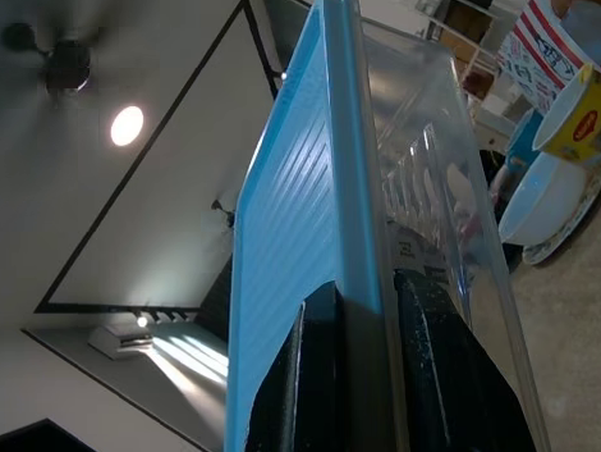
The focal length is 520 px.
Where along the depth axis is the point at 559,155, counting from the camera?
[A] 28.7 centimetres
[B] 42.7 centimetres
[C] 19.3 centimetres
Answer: B
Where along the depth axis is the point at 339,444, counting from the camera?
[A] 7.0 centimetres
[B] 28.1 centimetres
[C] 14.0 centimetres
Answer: A
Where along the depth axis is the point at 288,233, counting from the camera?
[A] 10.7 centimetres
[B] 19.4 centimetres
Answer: B
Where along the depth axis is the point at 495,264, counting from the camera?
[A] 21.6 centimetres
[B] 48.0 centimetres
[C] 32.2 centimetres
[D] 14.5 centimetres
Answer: D
